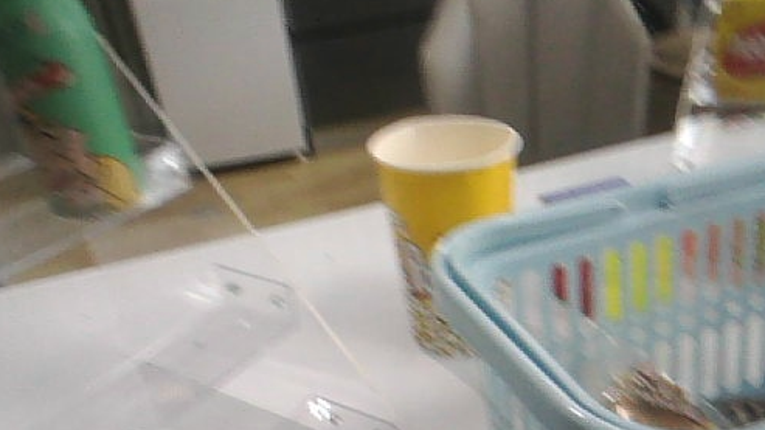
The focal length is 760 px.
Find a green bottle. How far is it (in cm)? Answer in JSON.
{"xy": [51, 62], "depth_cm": 45.0}
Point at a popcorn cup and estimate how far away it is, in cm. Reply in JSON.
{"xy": [446, 168], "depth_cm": 56.9}
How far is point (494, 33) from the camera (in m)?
1.682
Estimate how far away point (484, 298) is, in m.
0.376
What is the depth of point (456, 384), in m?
0.639
